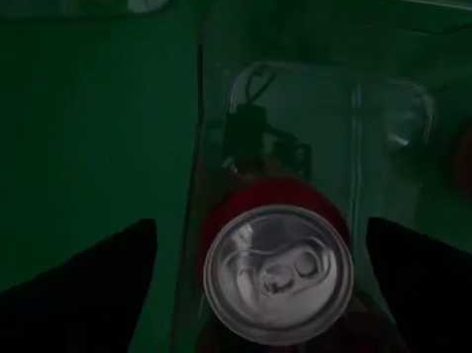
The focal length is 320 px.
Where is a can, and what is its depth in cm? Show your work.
Position in the image: (277, 267)
Edges: (202, 273), (348, 251)
Size in the image = √((348 - 202)² + (273 - 251)²) = 148 px
Real size ≈ 5.4 cm
Depth = focal length × real size / size in the image = 320 × 5.4 / 148 = 11.7 cm
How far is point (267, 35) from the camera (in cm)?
23.1
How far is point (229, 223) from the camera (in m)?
0.121
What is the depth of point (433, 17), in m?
0.224
